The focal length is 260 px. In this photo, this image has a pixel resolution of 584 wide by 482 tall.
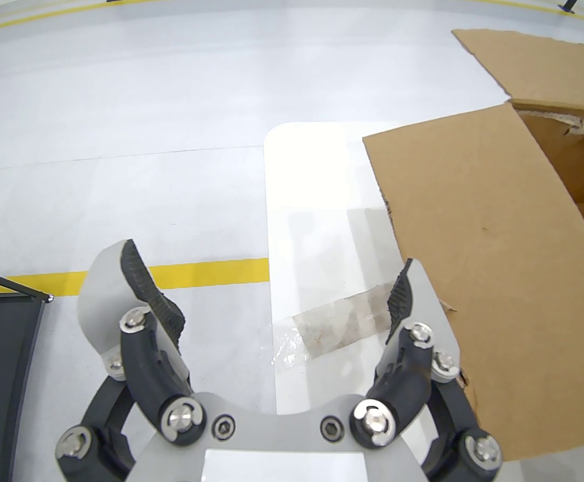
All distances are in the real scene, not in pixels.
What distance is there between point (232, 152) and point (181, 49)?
98.7cm

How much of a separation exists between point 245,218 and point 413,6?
2.323 m

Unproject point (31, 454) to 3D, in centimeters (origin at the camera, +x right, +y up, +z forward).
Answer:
(-83.4, -68.6, 66.1)

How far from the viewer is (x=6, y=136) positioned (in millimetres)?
1204

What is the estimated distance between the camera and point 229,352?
0.832 meters

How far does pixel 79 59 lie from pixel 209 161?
1.339m

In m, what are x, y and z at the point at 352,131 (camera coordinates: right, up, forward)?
(0.094, 0.170, 0.407)

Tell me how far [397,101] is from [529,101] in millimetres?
1463

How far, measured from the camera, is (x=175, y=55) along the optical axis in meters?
1.560

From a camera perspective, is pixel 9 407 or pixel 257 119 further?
pixel 257 119

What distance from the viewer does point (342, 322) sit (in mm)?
276

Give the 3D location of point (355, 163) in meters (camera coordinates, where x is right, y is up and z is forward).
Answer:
(0.091, 0.111, 0.379)

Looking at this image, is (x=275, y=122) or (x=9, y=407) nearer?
(x=9, y=407)

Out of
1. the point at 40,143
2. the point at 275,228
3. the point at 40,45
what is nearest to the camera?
the point at 275,228

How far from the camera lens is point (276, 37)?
5.521ft

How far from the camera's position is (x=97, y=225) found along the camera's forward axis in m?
1.015

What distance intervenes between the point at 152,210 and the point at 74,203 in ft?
1.212

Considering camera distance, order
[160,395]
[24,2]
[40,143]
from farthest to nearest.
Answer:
[24,2], [40,143], [160,395]

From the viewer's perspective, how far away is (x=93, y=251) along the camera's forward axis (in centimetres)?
96.3

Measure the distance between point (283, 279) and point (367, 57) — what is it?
186.1 cm

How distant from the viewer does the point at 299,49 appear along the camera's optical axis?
1.636 m

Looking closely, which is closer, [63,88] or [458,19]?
[63,88]

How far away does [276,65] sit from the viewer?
60.77 inches
